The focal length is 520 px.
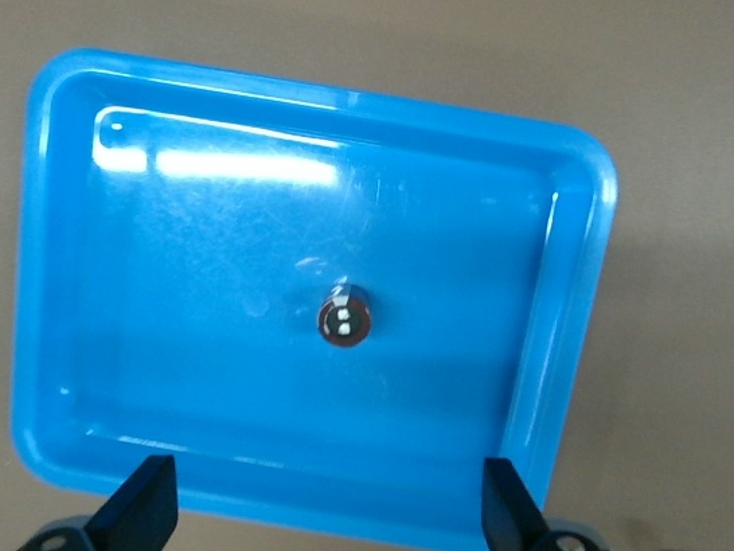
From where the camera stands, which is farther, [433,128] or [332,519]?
[332,519]

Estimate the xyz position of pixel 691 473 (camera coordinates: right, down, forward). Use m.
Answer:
(0.216, 0.132, 0.342)

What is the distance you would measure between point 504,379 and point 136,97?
0.282 m

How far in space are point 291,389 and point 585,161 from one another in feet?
0.728

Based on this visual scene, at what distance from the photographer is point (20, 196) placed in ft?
1.060

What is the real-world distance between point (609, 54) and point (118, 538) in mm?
335

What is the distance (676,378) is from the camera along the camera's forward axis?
1.094ft

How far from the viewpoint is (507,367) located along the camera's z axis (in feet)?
1.092

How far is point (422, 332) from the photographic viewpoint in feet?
1.084

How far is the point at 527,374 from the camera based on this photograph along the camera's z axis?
1.063 feet

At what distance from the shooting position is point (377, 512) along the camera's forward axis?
32.7 cm

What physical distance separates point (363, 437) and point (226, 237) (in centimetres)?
15.7

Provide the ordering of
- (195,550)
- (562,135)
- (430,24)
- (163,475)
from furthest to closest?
(195,550), (430,24), (562,135), (163,475)

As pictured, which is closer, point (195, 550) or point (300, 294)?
point (300, 294)

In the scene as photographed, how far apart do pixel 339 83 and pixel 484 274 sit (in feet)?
0.476

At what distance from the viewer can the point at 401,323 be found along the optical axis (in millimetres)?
330

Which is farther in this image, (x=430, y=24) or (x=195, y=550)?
(x=195, y=550)

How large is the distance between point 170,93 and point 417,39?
14.5cm

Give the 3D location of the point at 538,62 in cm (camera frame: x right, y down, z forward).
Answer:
(10.1, -12.5, 30.9)

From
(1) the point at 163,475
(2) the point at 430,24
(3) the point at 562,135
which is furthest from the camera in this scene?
(2) the point at 430,24

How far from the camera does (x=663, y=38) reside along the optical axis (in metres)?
0.306

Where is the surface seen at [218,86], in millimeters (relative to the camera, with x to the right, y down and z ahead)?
(-81, -102, 284)

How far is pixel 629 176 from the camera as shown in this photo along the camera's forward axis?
0.317 m
